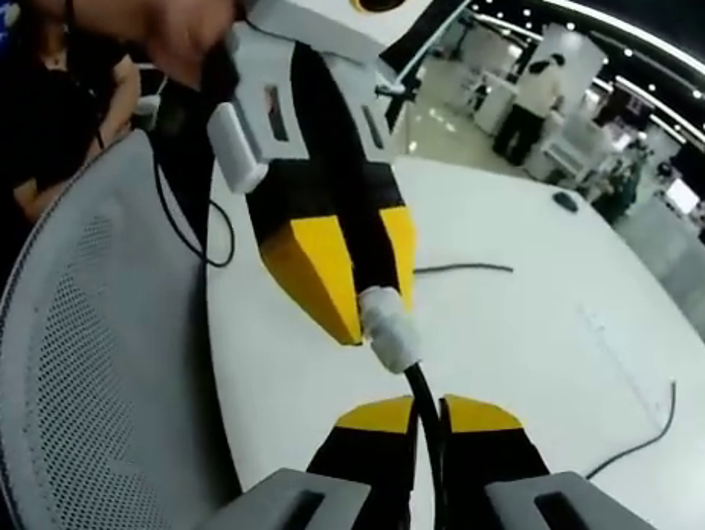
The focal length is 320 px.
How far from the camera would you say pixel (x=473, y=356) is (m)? Roughly 0.355m
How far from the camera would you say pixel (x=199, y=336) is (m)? Roughly 0.290m
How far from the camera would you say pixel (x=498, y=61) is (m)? Roughly 4.143m
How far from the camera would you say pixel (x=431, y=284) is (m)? Roughly 0.424m
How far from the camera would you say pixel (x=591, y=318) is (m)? Roughly 0.468m
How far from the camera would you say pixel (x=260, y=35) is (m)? Roughly 0.106m
